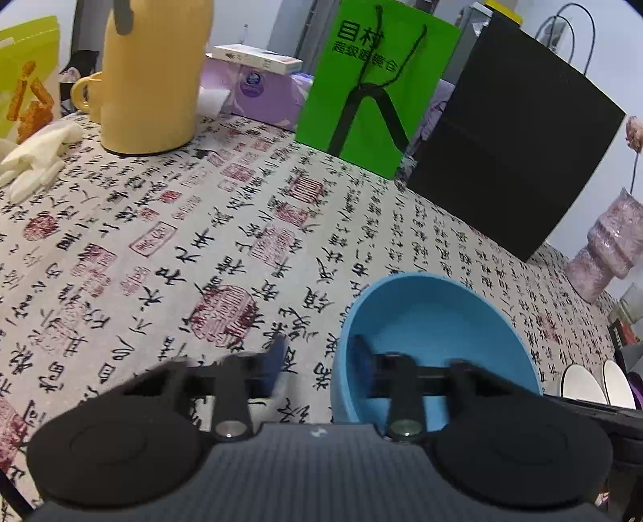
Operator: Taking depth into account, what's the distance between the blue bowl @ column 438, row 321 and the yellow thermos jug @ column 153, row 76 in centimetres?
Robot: 38.6cm
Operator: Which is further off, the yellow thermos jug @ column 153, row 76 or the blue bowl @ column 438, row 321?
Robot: the yellow thermos jug
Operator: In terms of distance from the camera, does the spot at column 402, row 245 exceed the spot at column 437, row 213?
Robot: no
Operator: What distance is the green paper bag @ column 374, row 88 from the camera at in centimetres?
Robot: 38.9cm
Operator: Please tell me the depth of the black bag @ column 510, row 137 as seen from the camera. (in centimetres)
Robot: 35.5cm
